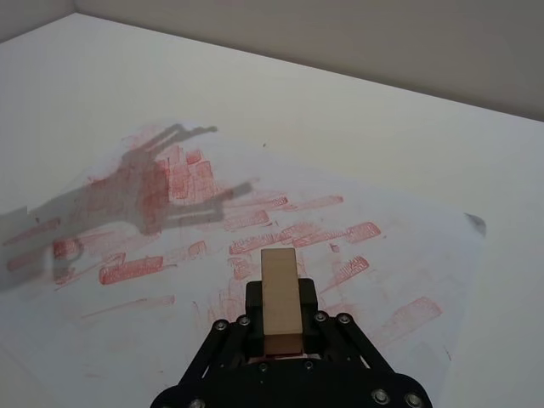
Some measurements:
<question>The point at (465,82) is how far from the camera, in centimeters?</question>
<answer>about 29.5 cm</answer>
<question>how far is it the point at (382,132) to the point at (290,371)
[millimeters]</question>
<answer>about 224 mm</answer>
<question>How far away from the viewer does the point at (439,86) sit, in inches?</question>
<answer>about 12.3 in</answer>
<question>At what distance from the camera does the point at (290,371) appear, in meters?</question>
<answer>about 0.108 m</answer>
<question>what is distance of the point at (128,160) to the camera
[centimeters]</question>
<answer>about 29.2 cm</answer>
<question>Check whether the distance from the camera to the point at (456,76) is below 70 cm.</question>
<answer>yep</answer>
